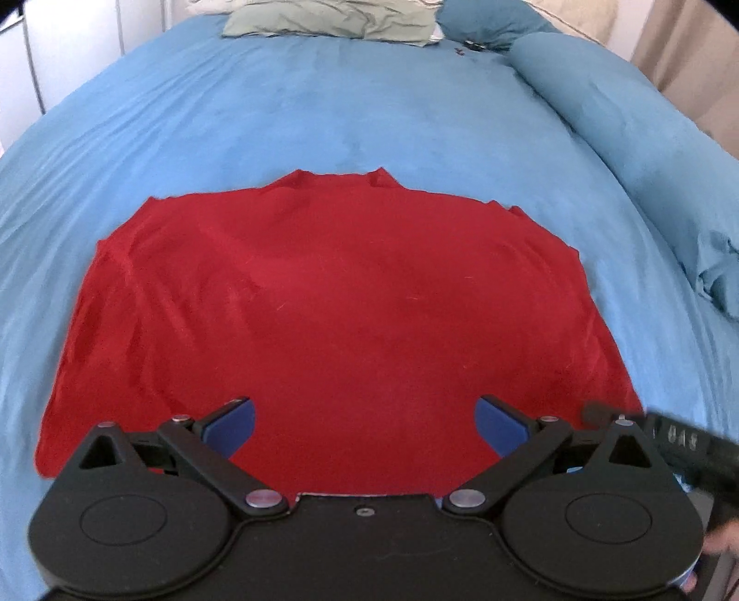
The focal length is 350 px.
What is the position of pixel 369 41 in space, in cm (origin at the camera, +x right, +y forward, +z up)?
(0.3, 67.8, 72.8)

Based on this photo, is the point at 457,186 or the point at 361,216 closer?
the point at 361,216

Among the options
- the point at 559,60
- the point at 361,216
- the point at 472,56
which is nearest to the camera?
the point at 361,216

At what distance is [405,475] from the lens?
179 millimetres

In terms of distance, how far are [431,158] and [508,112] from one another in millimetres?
278

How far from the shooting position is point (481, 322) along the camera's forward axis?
9.39 inches

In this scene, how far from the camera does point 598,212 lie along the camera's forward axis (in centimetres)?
35.0

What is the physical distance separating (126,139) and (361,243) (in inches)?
14.70

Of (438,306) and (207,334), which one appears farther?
(438,306)

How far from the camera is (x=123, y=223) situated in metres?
0.251

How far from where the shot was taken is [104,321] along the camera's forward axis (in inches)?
7.86

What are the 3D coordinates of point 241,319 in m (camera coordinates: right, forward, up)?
(-0.083, 0.217, 0.001)

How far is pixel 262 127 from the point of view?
360mm

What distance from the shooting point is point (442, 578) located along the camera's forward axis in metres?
0.041

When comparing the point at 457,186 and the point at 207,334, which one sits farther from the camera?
the point at 457,186

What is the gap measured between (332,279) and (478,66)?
30.38 inches

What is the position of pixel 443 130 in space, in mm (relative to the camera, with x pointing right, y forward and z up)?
(102, 409, 260)

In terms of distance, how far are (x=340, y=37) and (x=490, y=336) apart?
2.948 feet

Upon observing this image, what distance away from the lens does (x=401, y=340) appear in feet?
0.733

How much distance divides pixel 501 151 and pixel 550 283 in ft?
0.770

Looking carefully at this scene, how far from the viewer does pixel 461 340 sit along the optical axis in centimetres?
22.8

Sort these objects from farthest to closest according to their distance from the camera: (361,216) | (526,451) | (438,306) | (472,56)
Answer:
(472,56)
(361,216)
(438,306)
(526,451)

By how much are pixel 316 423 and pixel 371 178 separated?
0.238 metres
